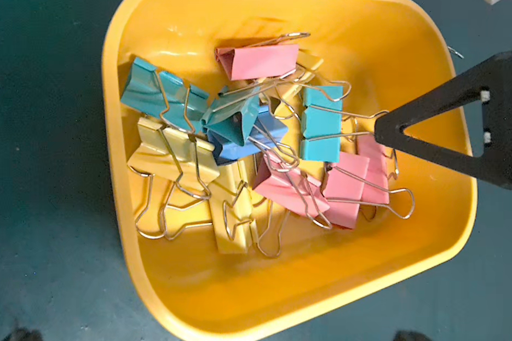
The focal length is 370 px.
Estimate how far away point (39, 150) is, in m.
0.194
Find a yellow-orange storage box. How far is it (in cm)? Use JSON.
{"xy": [266, 310], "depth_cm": 17.9}
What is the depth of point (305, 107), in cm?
25.9
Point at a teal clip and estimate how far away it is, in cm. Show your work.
Pixel: (320, 123)
Opposite edges: (318, 161), (324, 86)
Apparent size = √((324 - 318)² + (161 - 86)²) = 75 px
Actual size ≈ 5.0 cm
Depth = focal length · actual size / apparent size = 370 · 5.0 / 75 = 24.7 cm
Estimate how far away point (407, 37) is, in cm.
26.0
